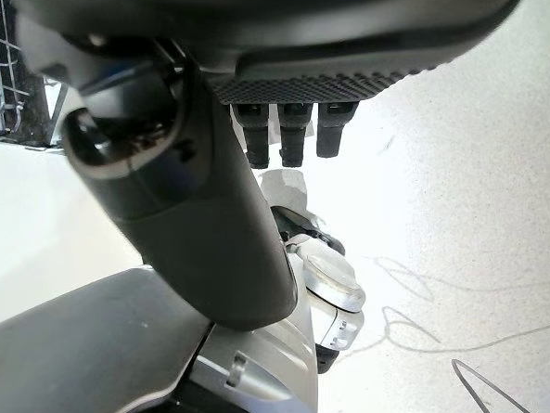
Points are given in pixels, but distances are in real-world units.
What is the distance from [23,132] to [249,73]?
581 millimetres

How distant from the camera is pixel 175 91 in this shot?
0.053 metres

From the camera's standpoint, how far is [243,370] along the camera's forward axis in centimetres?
10.2

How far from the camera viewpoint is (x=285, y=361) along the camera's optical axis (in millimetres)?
119

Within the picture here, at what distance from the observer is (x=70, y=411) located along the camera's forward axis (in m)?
0.067

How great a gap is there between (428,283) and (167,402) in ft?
2.313

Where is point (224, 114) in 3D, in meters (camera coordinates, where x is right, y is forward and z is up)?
(-0.011, 0.063, 0.020)

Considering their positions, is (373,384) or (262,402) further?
(373,384)

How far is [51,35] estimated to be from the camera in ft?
0.147

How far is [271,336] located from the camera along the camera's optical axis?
0.412 feet

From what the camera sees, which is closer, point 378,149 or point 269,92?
point 269,92

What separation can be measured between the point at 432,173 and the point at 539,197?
0.746 feet

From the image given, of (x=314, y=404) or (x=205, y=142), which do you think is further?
(x=314, y=404)

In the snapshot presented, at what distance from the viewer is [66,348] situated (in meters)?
0.080

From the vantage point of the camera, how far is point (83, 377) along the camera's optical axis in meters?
0.075

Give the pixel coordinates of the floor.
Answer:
(457, 173)

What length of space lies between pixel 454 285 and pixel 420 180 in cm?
25.5

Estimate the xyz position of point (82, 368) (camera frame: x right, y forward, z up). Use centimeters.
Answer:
(-5.5, 7.7, -4.6)
